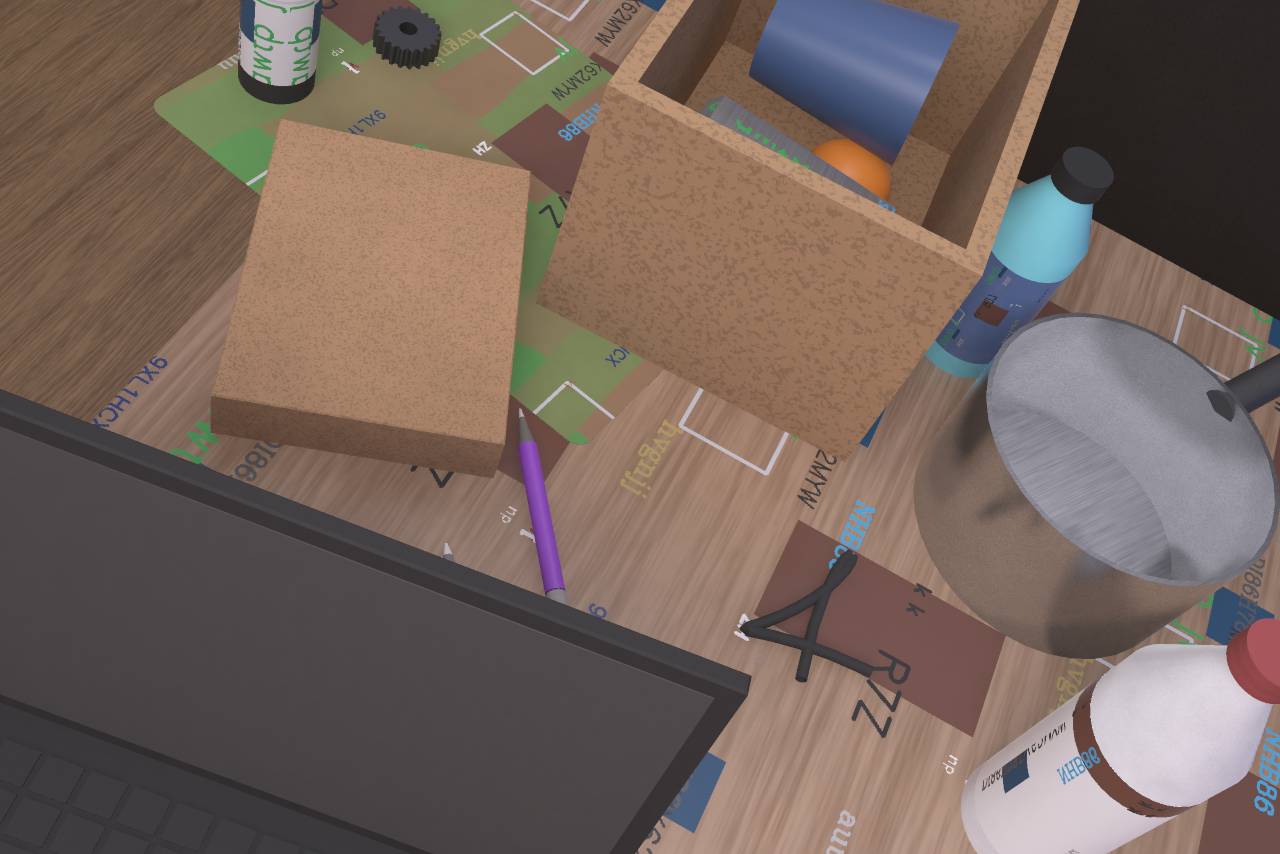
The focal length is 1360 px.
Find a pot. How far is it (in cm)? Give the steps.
Pixel: (1105, 477)
Opposite edges: (1062, 656), (1134, 324)
Apparent span = sqrt((1134 - 1062)^2 + (656 - 324)^2) = 340 px
Actual span: about 19.1 cm
Distance from the camera = focal length * actual span / apparent span = 1360 * 19.1 / 340 = 76.4 cm
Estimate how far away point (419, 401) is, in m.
0.682
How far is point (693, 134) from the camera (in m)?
0.647
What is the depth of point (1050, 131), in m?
1.237
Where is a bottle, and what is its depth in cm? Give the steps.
Pixel: (1129, 749)
Opposite edges: (1097, 680), (1171, 817)
Apparent span = sqrt((1171 - 1097)^2 + (817 - 680)^2) = 156 px
Actual span: about 6.3 cm
Distance from the camera = focal length * actual span / apparent span = 1360 * 6.3 / 156 = 54.9 cm
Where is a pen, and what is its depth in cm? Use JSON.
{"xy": [540, 515], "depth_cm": 69.4}
